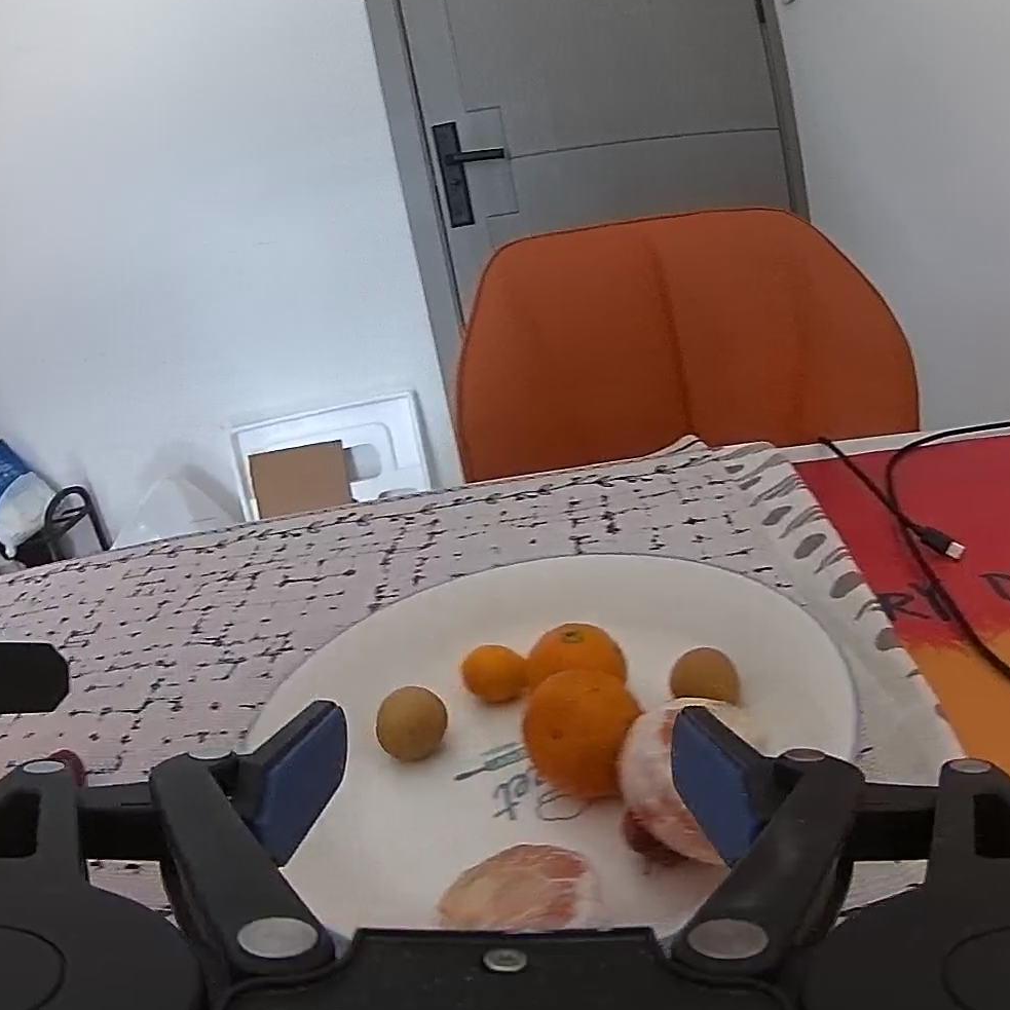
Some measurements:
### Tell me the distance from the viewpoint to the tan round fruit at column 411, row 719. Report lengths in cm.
27.8

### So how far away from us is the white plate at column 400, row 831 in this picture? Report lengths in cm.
24.6

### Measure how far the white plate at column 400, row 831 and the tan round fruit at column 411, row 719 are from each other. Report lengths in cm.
4.5

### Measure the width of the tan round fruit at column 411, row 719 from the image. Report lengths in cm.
2.7

